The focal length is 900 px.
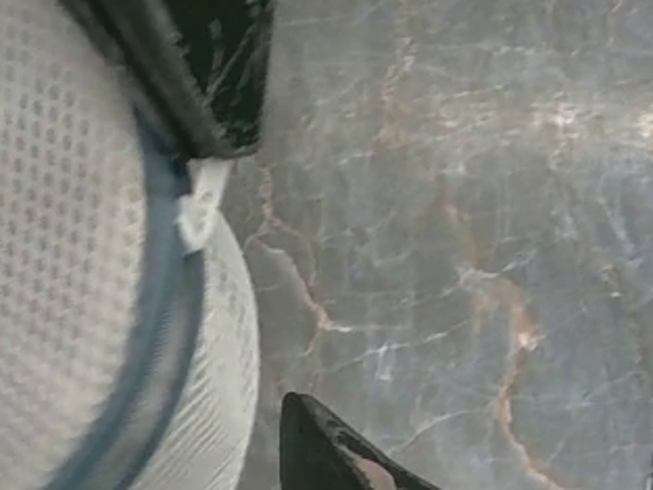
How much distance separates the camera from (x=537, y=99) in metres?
0.323

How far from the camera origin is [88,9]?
140mm

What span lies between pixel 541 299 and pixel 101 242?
0.619ft

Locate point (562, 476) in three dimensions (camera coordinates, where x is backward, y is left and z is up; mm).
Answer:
(-315, -75, -77)

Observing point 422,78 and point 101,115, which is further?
point 422,78

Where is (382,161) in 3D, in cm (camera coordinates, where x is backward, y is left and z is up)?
(-31.8, -1.7, 2.8)

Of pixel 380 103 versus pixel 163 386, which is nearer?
pixel 163 386

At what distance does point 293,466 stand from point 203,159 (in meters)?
0.061

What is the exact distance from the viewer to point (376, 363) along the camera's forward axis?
1.027 ft

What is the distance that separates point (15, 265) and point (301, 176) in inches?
6.08

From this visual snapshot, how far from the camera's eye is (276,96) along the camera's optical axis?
0.317 metres

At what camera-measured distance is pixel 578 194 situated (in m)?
0.322

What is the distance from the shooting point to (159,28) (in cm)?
14.0

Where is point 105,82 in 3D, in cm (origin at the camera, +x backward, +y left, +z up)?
(-17.2, 4.3, 3.2)

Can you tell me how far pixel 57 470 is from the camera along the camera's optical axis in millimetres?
164

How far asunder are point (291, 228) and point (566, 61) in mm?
105

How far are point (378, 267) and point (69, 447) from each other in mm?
167

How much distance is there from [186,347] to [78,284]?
2.4 cm

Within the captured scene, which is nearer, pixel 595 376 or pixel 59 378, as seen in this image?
pixel 59 378

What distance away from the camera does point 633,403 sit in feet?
1.046

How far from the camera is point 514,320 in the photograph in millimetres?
318
